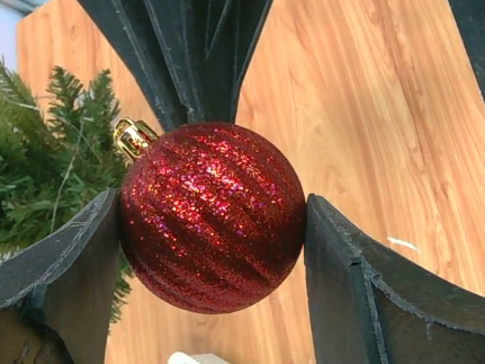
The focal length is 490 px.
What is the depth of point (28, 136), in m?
0.351
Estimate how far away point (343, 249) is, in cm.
10.2
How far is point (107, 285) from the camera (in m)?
0.118
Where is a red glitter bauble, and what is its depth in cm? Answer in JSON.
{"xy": [210, 194], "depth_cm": 12.8}
